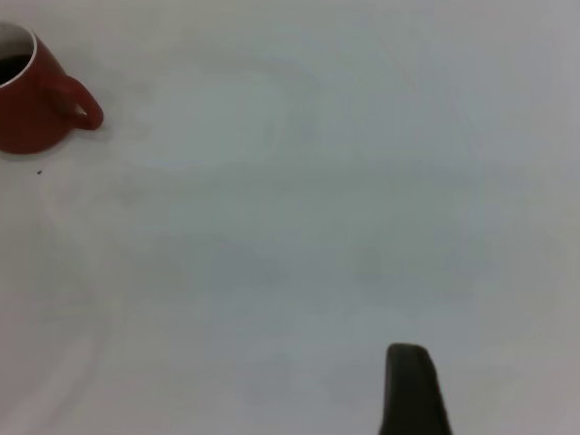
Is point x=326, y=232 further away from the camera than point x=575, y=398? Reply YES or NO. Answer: YES
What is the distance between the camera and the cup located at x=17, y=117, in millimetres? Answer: Its depth is about 532 mm.
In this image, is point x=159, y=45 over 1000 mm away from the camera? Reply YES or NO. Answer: NO
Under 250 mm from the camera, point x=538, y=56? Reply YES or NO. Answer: NO
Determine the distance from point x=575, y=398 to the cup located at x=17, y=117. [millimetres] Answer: Looks like 490 mm.
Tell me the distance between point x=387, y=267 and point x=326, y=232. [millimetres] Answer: That's roughly 59 mm.
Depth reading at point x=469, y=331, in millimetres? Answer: Depth: 484 mm.
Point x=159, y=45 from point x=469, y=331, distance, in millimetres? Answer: About 407 mm apart.
